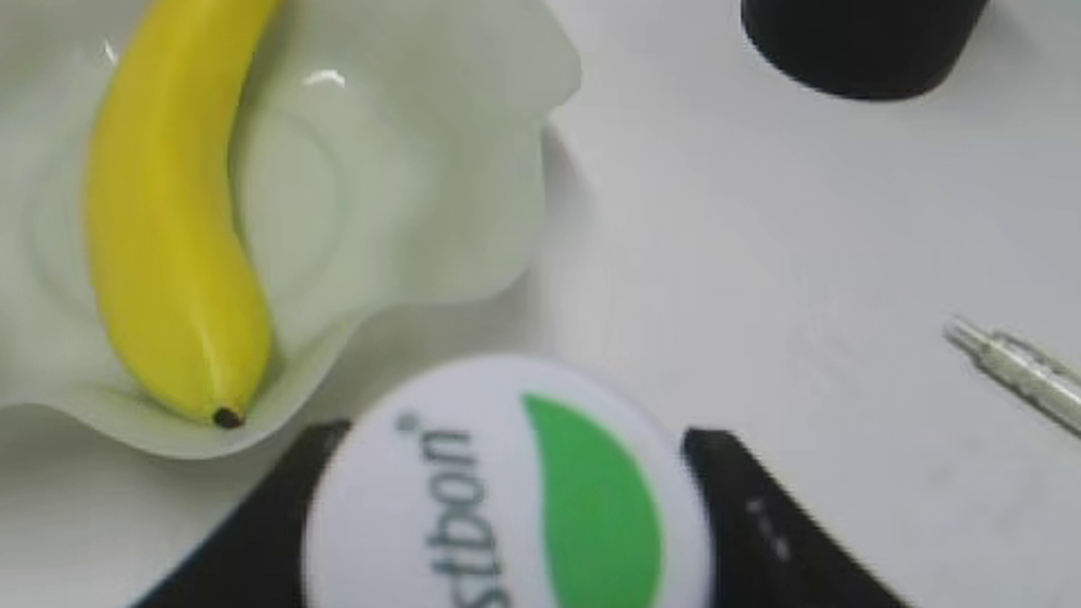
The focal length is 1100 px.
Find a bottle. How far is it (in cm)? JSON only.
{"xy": [507, 543], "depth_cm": 8.3}
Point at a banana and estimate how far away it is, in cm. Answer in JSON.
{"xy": [179, 289], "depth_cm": 24.4}
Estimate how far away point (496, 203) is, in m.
0.282
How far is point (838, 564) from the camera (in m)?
0.088
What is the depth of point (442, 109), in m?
0.330
